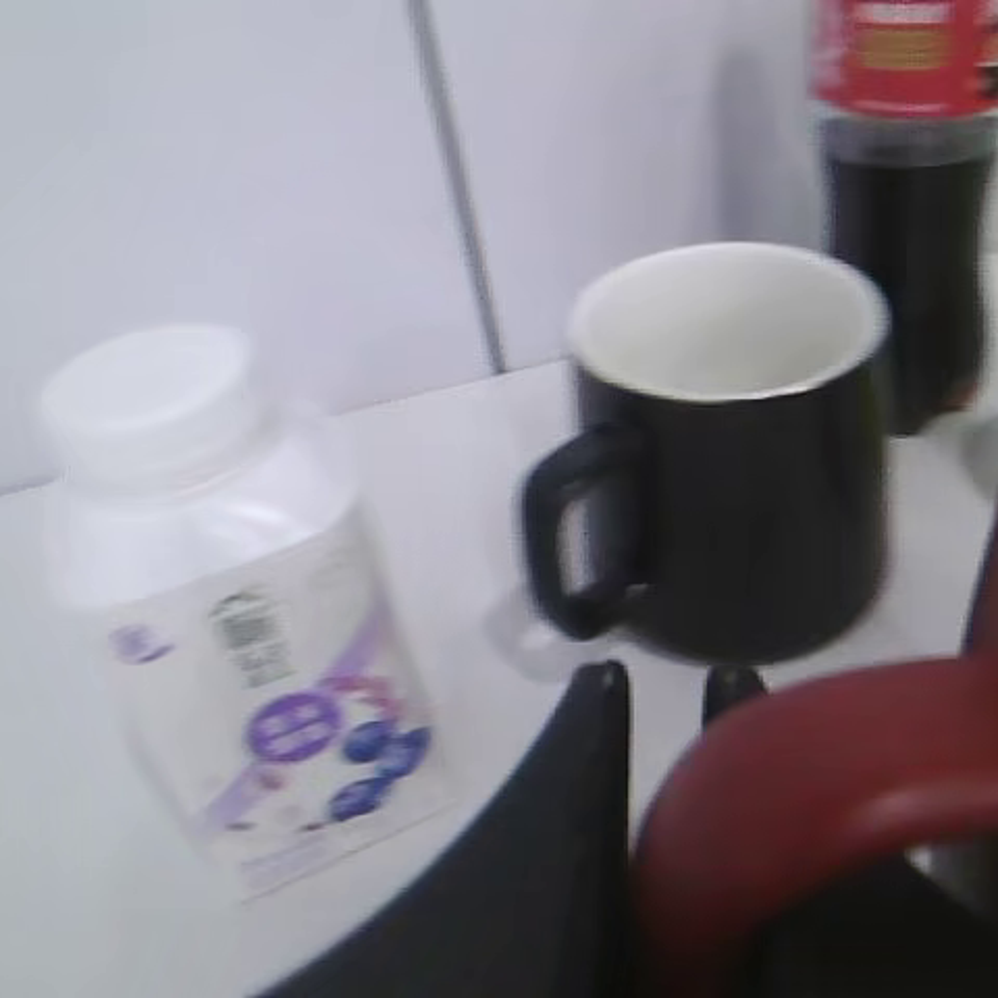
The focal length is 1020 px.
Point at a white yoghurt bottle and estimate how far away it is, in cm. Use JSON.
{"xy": [233, 603], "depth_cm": 19.2}
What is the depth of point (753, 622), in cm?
26.6
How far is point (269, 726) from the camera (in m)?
0.209
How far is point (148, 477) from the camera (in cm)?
18.3
